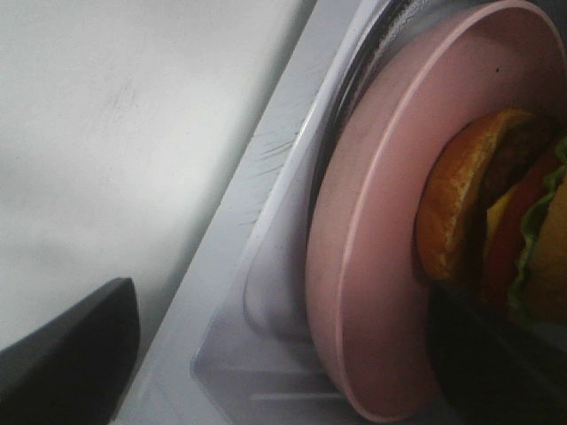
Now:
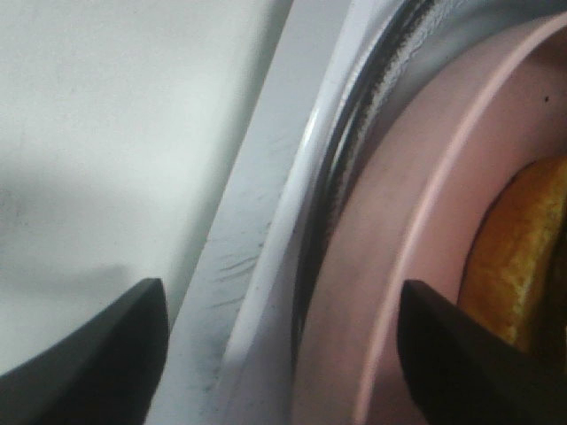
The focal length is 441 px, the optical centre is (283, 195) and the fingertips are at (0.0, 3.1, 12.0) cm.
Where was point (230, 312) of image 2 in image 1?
[272, 175]
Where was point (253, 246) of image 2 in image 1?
[291, 135]
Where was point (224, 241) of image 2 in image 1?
[267, 134]
